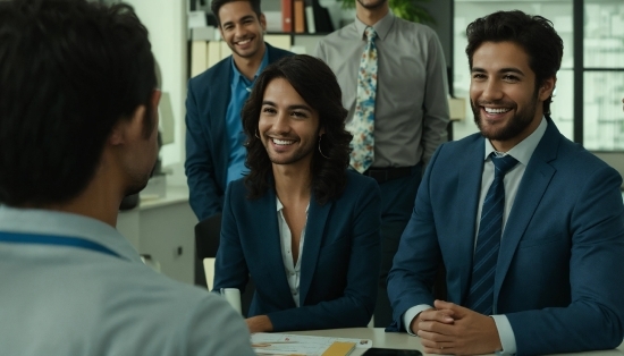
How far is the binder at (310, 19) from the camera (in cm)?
779.3
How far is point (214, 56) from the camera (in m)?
6.801
